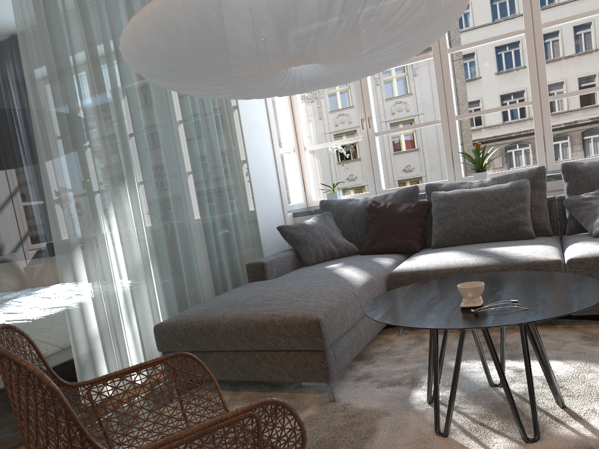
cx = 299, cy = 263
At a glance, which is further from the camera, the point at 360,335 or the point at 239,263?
the point at 239,263

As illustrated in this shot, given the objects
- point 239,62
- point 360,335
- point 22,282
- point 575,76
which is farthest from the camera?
point 575,76

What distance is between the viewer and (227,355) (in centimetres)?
252

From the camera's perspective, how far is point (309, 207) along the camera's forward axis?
4932 mm

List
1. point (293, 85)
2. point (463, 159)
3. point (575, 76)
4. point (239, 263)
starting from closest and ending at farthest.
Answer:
point (293, 85)
point (239, 263)
point (575, 76)
point (463, 159)

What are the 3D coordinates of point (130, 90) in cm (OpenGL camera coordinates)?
(-97, 99, -295)

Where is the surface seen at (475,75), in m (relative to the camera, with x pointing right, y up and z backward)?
(18.77, 20.05, -55.24)

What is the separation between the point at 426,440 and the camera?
1.84 m

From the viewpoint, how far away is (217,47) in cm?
180

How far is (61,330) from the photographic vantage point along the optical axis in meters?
2.41

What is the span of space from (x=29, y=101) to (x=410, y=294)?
192 cm

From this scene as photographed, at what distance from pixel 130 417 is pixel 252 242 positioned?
5.84 ft

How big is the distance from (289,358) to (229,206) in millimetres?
1692

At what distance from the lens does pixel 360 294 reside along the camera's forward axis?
8.98 feet

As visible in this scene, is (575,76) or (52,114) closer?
(52,114)

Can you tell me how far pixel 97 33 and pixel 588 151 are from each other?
56.4 metres

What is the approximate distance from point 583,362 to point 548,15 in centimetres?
5829

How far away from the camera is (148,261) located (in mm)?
2969

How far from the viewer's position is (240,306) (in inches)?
104

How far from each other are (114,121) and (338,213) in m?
1.87

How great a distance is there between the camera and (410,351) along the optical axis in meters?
2.82

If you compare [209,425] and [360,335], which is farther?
[360,335]

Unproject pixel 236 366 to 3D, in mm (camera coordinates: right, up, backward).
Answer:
(-304, -500, -2500)
